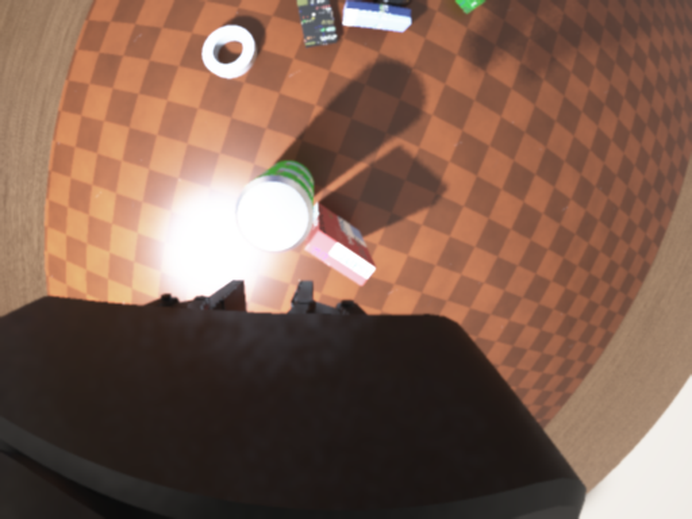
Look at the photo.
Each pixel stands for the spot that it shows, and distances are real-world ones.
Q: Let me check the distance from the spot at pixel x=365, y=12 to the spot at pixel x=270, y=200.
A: ~0.21 m
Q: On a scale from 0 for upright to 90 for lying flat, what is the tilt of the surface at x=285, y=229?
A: ~90°
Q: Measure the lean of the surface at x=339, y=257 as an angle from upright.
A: ~90°
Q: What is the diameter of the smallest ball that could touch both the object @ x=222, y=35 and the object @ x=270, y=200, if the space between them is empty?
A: ~0.10 m
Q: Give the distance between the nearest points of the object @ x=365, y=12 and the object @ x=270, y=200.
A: ~0.15 m
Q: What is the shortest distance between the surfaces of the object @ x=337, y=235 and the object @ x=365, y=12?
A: ~0.19 m
